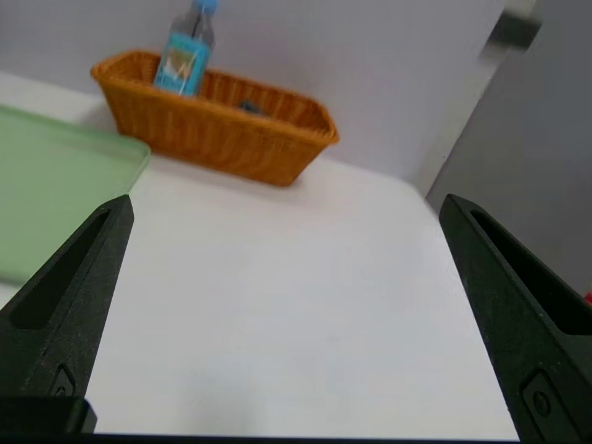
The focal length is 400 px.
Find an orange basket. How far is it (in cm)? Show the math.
Pixel: (199, 130)
Edges: (100, 87), (322, 150)
Size in the image = √((322 − 100)² + (150 − 87)²) = 231 px
True size ≈ 25.5 cm
Depth = focal length × true size ÷ size in the image = 400 × 25.5 ÷ 231 = 44.2 cm
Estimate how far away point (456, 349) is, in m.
0.329
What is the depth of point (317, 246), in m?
0.411
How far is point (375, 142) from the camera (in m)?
0.656
